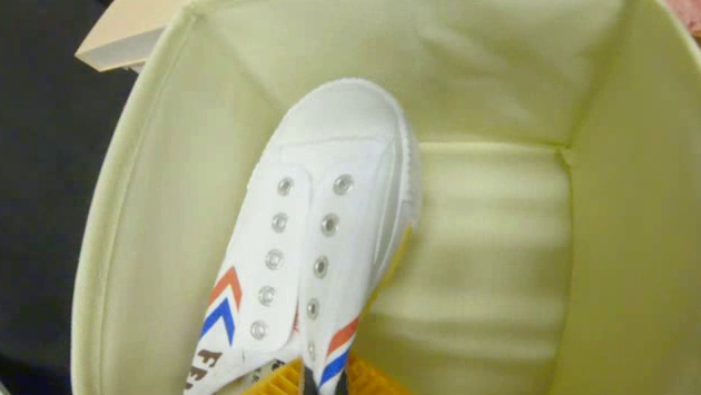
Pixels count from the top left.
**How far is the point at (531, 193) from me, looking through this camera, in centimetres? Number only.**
21.0

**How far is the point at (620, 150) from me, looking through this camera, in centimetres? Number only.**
12.3

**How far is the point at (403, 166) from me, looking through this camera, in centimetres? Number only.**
12.4

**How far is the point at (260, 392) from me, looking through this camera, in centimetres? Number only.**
9.9

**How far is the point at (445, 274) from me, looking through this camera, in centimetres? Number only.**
21.1

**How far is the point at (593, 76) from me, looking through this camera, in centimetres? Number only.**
12.8

